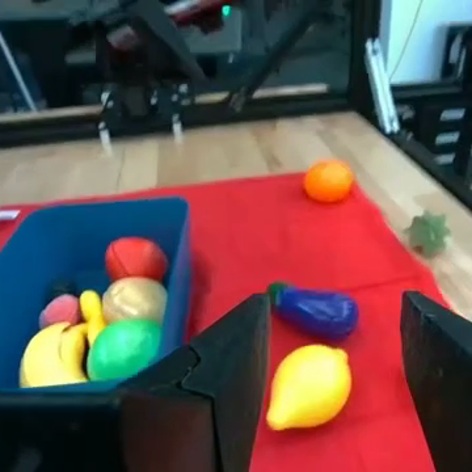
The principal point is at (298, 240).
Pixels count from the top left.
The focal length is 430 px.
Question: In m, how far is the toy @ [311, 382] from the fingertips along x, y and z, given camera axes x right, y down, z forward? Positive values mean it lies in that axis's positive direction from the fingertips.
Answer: (-0.003, 0.059, 0.126)

